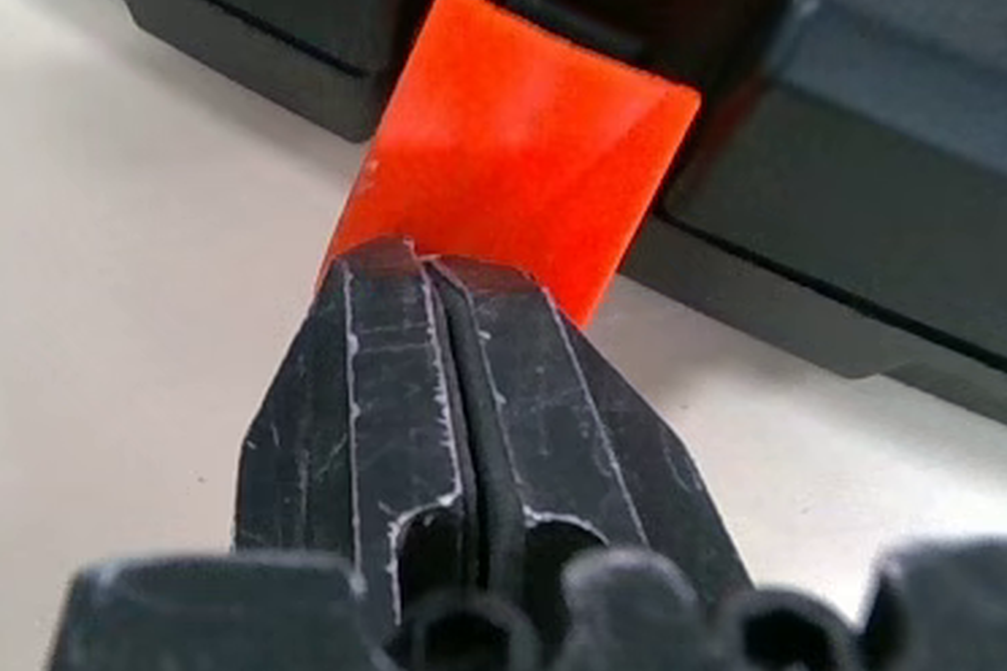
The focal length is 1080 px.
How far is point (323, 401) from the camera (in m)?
0.070
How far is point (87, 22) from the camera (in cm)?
16.3
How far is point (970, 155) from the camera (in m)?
0.090
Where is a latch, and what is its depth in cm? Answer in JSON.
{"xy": [540, 147], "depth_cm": 9.8}
